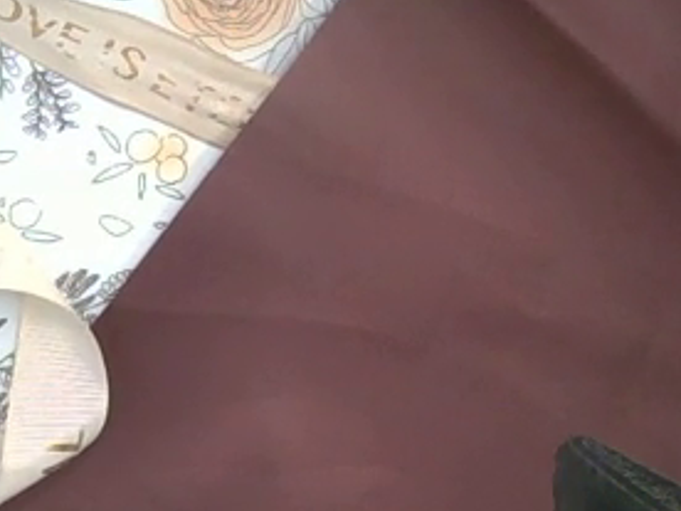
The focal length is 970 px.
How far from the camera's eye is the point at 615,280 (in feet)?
0.989

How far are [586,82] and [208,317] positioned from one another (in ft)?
0.434

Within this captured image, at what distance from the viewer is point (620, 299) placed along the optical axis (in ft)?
0.991

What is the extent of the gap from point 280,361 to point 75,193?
0.240ft

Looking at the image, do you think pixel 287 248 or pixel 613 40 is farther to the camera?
pixel 613 40

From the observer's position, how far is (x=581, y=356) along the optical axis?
29.9cm

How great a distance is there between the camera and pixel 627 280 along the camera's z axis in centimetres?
30.3

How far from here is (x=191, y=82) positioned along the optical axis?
0.848 ft

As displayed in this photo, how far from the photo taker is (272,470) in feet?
0.897

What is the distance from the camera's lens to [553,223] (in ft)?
0.970

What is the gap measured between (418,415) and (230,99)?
10.6 cm

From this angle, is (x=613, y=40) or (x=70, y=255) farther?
(x=613, y=40)

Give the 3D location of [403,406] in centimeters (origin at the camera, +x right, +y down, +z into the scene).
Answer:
(1.8, 4.4, 28.4)

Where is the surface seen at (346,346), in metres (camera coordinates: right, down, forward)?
(0.001, 0.027, 0.279)

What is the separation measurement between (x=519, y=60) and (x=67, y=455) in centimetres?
17.0

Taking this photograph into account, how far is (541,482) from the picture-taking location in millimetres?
296

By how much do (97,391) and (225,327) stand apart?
0.042 metres

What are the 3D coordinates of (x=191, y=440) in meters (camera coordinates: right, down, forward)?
(-0.042, 0.052, 0.267)

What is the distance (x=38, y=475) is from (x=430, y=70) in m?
0.156

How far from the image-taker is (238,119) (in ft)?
0.869
